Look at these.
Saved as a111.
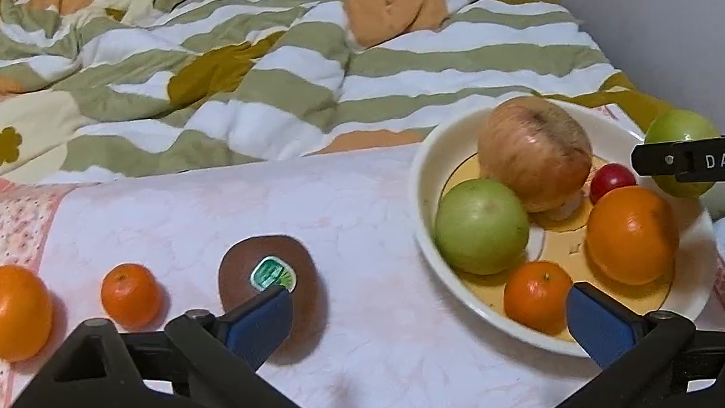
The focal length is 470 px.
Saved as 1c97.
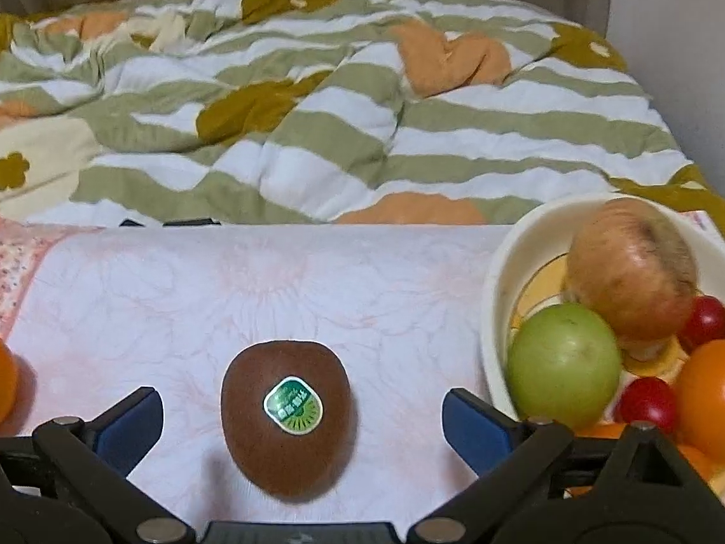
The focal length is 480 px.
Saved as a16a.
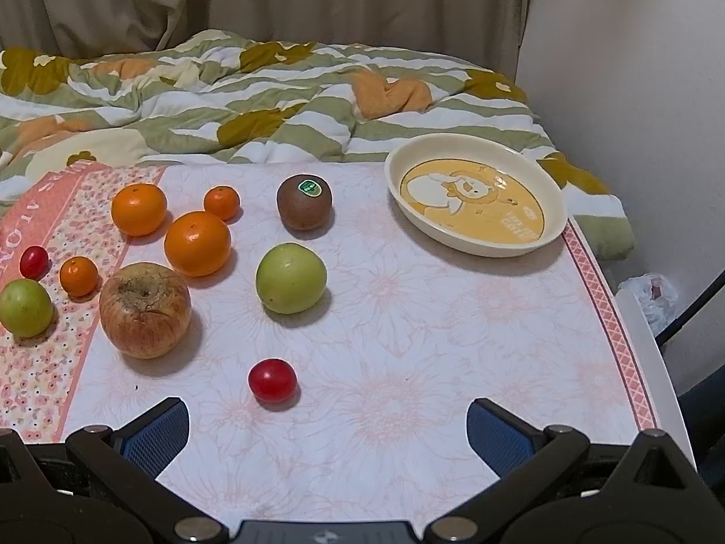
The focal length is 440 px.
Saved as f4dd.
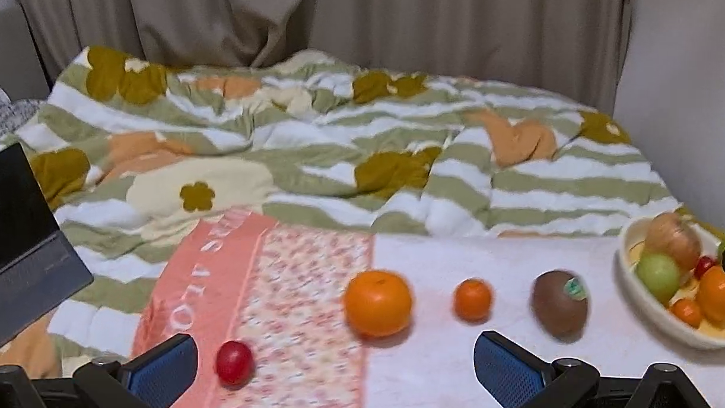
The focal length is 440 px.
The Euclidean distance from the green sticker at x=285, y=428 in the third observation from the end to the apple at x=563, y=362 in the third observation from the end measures 107 mm.
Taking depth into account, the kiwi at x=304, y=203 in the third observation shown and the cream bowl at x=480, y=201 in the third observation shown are 196 mm apart.
